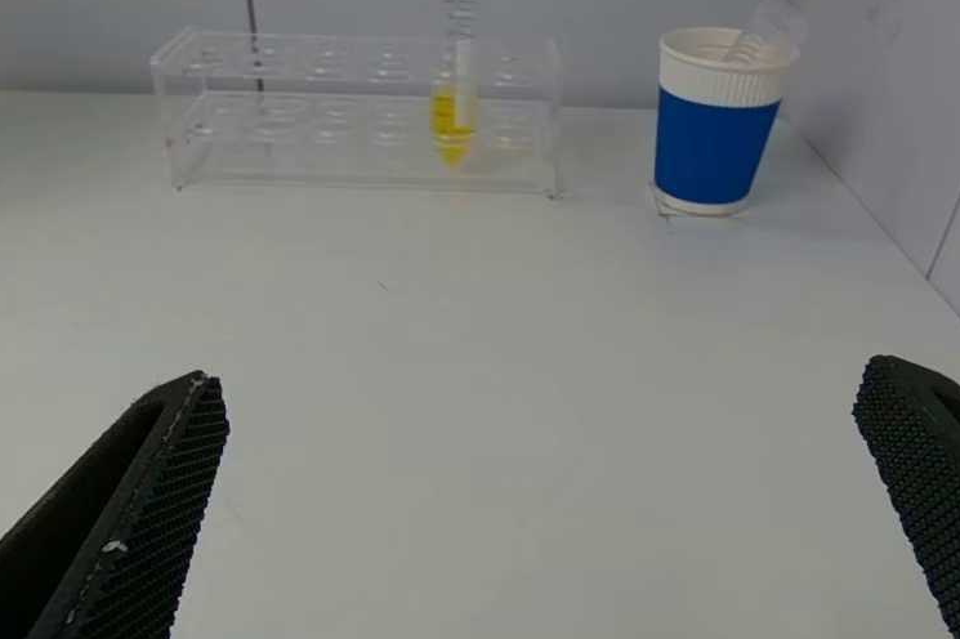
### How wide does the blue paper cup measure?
About 64mm.

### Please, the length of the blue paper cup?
I'd guess 111mm.

